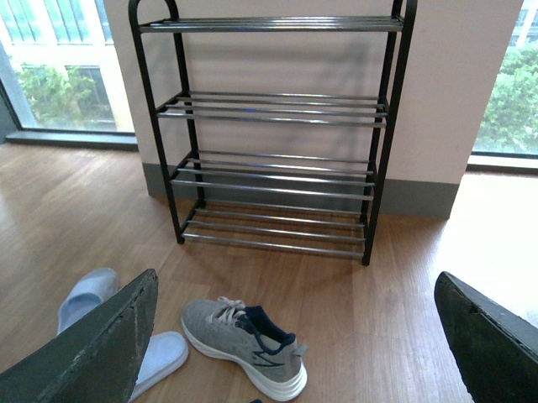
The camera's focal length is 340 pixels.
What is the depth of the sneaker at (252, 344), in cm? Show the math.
Physical span ~ 25.6 cm
Edges: (190, 303), (306, 379)
Span in the image = sqrt((306 - 190)**2 + (379 - 303)**2) = 139 px
Depth = focal length * physical span / span in the image = 340 * 25.6 / 139 = 62.6 cm
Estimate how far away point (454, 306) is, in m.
0.09
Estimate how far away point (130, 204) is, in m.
1.10
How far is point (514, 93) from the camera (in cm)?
115.7
